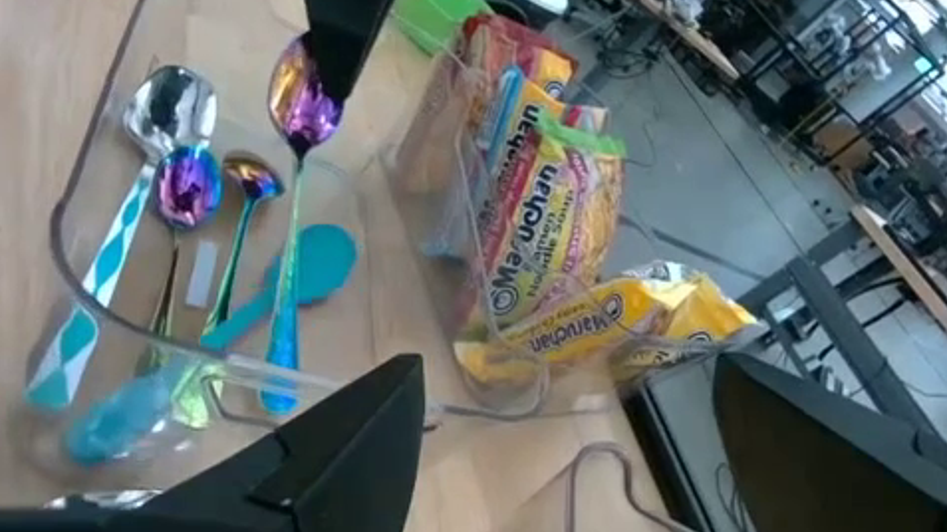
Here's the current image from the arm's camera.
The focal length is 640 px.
Input: In the gripper's frame, where vertically is the iridescent spoon near [306, 112] compared with the gripper's line of pointing, in cm? Count up as positive.
Output: +1.8
Input: How far would my fingertips travel in a straight line to get to the metal spoon near [169, 116], in cm?
Output: 29.8
Input: does the tool need to go right to center on the iridescent spoon near [306, 112]
Answer yes or no.
Output: no
Input: What distance along the pointing axis separates the jaws from the iridescent spoon near [306, 112], in cm?
Output: 21.2
